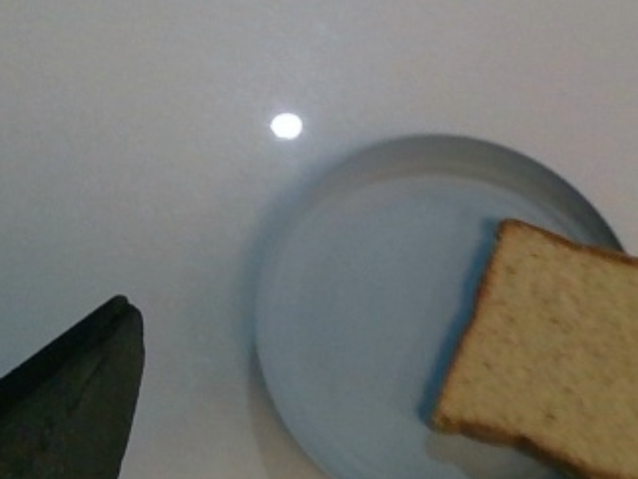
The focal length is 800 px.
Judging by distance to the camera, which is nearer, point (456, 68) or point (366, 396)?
point (366, 396)

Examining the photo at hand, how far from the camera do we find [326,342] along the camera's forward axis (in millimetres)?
404

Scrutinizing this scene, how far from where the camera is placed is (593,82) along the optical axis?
498mm

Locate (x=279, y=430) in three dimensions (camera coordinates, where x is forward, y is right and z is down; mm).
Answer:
(386, -18, 89)

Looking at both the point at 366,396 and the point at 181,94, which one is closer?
the point at 366,396

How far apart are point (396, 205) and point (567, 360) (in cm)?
12.3

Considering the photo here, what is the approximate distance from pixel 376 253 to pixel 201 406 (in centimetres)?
11.8

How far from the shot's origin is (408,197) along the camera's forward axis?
445 millimetres

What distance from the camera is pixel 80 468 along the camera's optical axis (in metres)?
0.089

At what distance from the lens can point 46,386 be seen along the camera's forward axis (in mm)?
84

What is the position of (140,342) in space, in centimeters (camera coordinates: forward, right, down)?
(10.5, -2.3, 1.3)

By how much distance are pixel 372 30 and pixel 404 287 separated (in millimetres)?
179

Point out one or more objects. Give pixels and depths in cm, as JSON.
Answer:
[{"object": "plate", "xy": [344, 336], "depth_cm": 40.6}]

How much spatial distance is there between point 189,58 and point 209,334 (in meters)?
0.175

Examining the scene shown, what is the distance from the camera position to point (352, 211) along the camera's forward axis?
1.441 ft

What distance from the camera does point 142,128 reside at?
17.94 inches

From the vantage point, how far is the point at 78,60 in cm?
47.4
